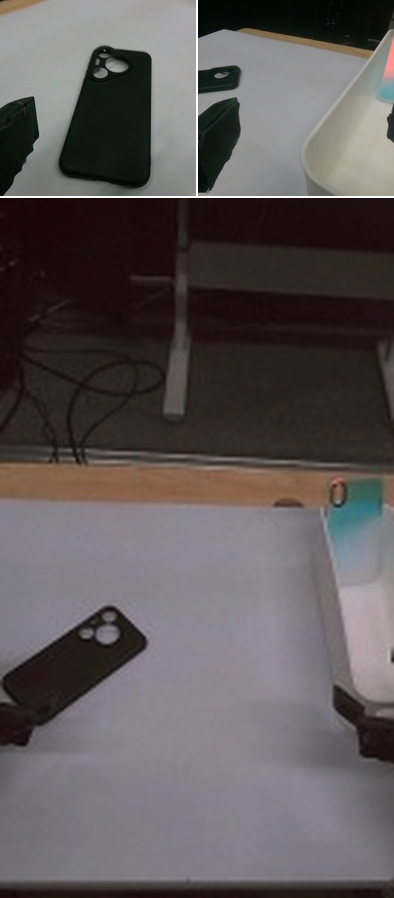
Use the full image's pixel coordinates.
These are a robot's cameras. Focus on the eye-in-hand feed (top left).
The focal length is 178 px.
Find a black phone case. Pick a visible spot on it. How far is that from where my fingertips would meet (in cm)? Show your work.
Where the fingertips would meet: at (122, 110), depth ≈ 11.4 cm
Black phone case: at (110, 118), depth ≈ 17.3 cm
Forward = object depth - fingertip depth = 17.3 - 11.4 = 5.9 cm
Right of the fingertips ≈ -0.7 cm
Down from the fingertips ≈ 1.3 cm
Straight-line distance = sqrt(forward^2 + right^2 + down^2) = sqrt(5.9^2 + (-0.7)^2 + 1.3^2) = 6.1 cm
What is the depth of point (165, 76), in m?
0.219
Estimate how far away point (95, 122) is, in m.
0.170
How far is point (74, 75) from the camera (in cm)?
22.0
